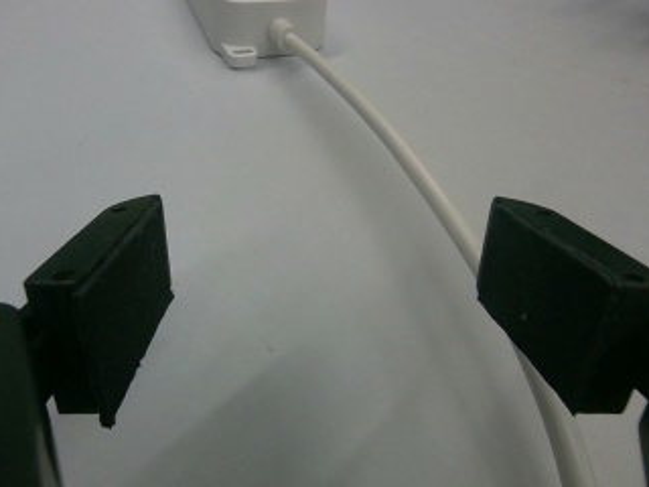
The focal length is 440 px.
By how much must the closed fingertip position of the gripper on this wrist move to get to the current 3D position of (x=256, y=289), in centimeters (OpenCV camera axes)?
(-2.5, 0.9, 3.3)

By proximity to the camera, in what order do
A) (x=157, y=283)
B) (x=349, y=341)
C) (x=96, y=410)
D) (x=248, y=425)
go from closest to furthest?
(x=96, y=410)
(x=157, y=283)
(x=248, y=425)
(x=349, y=341)

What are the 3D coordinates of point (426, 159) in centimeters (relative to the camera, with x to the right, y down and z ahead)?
(4.7, -3.9, 20.6)

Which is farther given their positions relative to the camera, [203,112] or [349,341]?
[203,112]

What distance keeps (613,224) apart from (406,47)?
166 mm

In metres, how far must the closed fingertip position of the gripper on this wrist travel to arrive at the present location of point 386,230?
0.064

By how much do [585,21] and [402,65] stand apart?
18.7 cm

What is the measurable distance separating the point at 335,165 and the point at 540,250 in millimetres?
120

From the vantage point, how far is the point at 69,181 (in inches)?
6.65

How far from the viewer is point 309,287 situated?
0.491ft

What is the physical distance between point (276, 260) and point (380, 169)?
0.232 ft

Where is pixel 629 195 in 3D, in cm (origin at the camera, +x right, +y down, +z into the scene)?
(13.6, -2.1, 20.6)

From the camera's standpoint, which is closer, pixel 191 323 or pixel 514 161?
pixel 191 323

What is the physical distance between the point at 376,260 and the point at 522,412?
6.5 centimetres

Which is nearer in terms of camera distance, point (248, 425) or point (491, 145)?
point (248, 425)

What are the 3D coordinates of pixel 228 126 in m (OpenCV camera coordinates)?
(-0.046, -0.056, 0.206)

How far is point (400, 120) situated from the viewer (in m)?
0.226

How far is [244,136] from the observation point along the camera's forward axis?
0.203m

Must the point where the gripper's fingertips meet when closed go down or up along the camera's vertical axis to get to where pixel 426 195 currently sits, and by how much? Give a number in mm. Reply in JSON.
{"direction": "up", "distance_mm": 23}

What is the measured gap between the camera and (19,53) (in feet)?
0.755

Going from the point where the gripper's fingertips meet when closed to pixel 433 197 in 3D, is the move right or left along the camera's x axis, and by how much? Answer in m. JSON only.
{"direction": "right", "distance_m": 0.034}

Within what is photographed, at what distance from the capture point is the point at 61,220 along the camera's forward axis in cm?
15.5

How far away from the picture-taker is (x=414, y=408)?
12.6 centimetres

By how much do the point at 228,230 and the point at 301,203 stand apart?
0.032 meters

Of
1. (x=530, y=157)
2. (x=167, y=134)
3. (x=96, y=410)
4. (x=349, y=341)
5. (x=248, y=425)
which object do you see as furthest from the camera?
(x=530, y=157)

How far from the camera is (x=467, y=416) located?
12.6 cm

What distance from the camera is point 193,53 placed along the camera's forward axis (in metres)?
0.251
